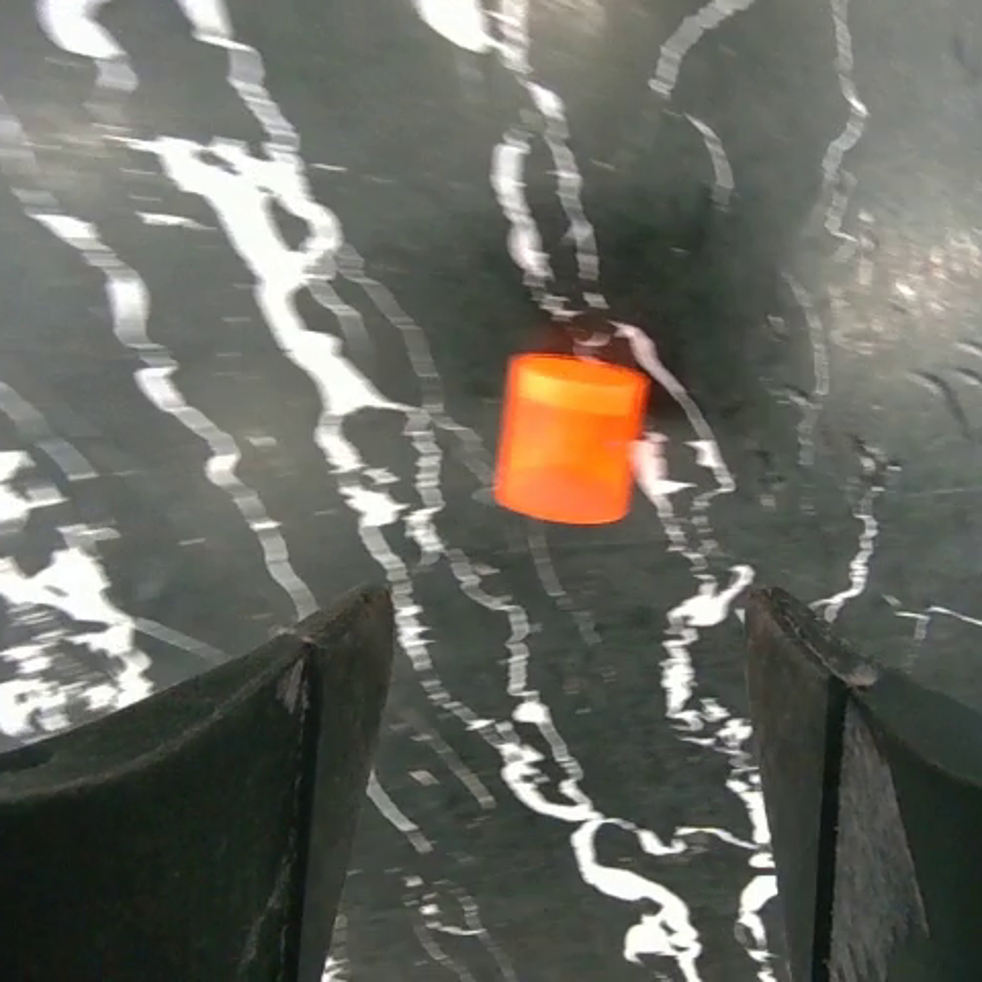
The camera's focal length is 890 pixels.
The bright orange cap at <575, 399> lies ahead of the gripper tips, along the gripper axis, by 4.4 cm.
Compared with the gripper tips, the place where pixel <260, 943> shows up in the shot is lower.
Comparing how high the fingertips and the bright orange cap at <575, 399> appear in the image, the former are lower.
